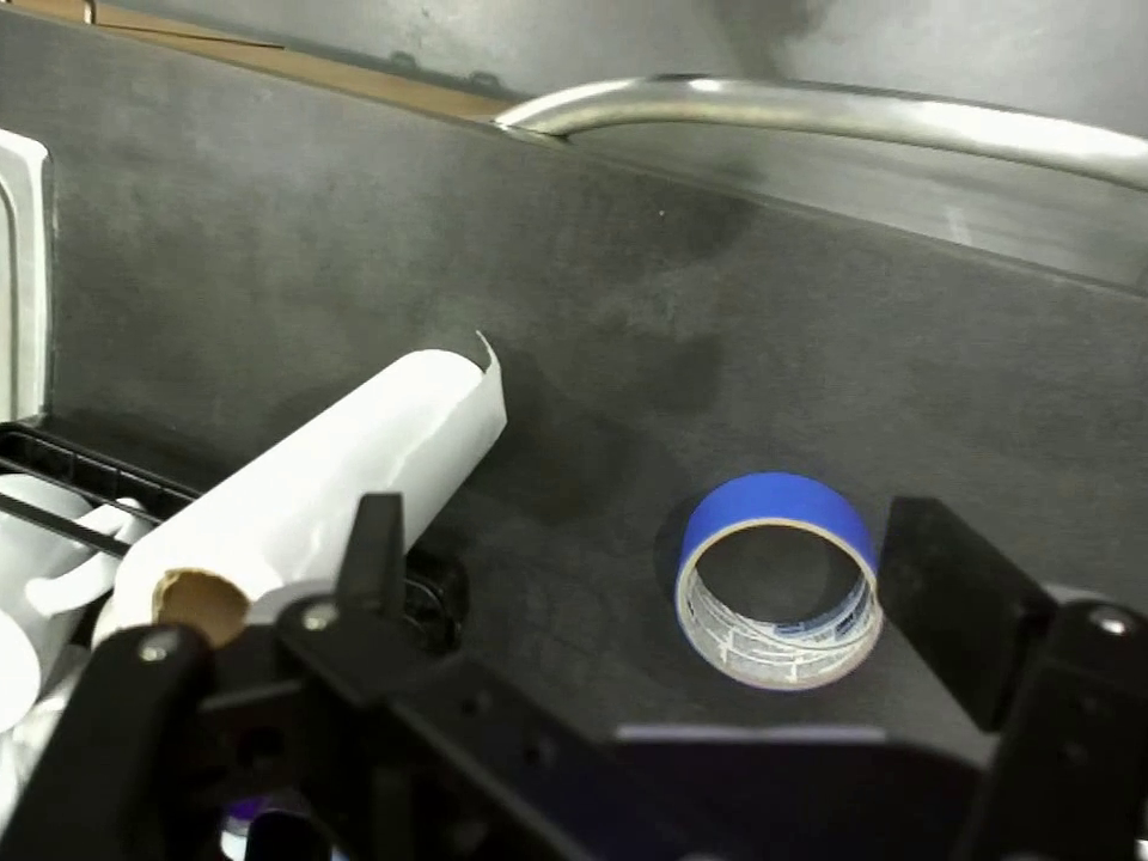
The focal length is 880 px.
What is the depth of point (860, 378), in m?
0.381
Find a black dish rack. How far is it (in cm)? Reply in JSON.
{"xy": [18, 446], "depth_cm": 47.6}
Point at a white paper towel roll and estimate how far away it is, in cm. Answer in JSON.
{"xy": [405, 434], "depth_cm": 34.1}
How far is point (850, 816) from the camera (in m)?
0.084
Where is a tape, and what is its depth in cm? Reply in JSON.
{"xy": [783, 655], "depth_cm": 40.1}
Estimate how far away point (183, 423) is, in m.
0.492
